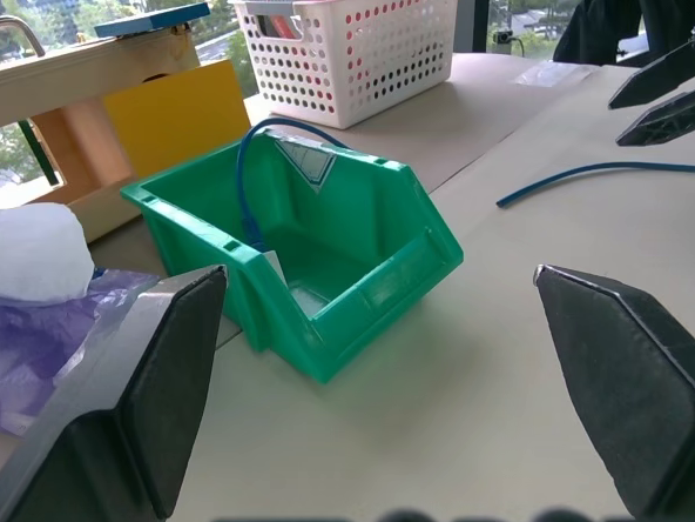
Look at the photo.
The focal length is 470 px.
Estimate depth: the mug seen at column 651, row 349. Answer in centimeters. I don't see a mug.
